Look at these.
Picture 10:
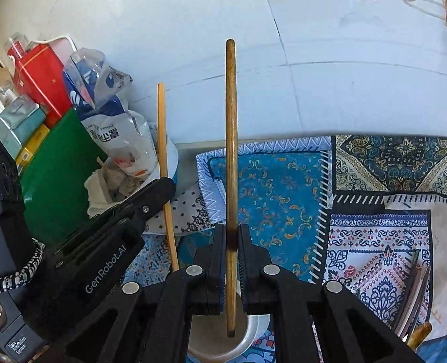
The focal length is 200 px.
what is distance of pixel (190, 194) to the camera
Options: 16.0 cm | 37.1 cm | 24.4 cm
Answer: 37.1 cm
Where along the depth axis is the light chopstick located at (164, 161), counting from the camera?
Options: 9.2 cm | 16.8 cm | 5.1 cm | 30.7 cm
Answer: 16.8 cm
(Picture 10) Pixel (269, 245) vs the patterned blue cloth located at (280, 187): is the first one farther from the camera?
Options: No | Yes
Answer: No
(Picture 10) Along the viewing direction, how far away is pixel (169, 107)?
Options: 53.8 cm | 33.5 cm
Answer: 33.5 cm
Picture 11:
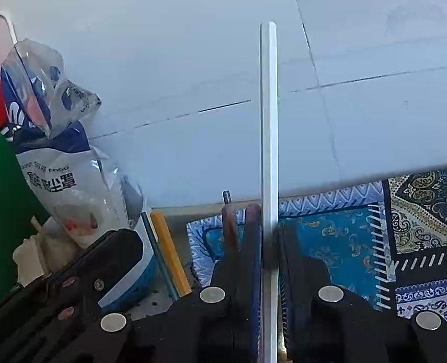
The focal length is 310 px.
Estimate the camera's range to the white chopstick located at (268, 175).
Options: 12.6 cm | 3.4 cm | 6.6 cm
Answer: 12.6 cm
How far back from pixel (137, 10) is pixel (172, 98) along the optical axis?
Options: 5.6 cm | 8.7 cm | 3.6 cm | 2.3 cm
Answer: 5.6 cm
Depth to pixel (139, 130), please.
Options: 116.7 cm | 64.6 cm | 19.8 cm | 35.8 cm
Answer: 35.8 cm
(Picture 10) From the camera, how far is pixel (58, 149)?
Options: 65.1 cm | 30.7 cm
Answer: 30.7 cm
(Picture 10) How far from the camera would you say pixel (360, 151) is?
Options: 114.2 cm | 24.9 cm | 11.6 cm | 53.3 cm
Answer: 24.9 cm
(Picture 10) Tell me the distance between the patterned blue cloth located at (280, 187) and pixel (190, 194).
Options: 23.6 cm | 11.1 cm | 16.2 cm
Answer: 16.2 cm
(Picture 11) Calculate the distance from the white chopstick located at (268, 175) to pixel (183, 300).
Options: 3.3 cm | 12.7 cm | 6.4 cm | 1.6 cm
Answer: 6.4 cm
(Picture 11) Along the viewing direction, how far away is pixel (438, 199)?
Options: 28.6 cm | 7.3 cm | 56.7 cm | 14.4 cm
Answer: 28.6 cm
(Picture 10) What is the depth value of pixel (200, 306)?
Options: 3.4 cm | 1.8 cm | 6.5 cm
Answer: 6.5 cm
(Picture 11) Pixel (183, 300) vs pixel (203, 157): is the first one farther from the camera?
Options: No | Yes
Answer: No
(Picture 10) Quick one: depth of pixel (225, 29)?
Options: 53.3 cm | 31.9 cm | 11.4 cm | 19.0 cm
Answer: 19.0 cm
